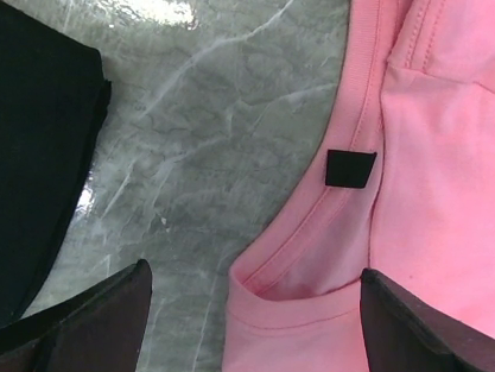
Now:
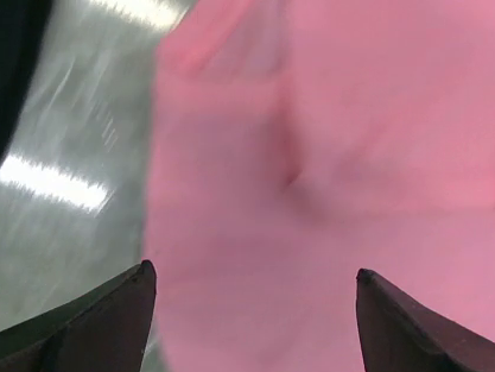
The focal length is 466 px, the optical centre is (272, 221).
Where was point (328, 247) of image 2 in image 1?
hidden
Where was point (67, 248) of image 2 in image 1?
hidden
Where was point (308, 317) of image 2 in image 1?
out of view
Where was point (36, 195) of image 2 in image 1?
hidden
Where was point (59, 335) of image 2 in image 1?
on the gripper
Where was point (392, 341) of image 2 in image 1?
on the gripper
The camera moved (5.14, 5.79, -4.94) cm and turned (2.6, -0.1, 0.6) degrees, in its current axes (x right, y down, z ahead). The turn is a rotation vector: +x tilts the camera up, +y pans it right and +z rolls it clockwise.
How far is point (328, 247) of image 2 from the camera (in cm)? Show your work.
Same point in image 1: hidden, so can't triangulate
Depth ~ 30.0 cm
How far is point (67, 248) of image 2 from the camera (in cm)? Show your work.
Same point in image 1: hidden, so can't triangulate
Depth ~ 26.3 cm
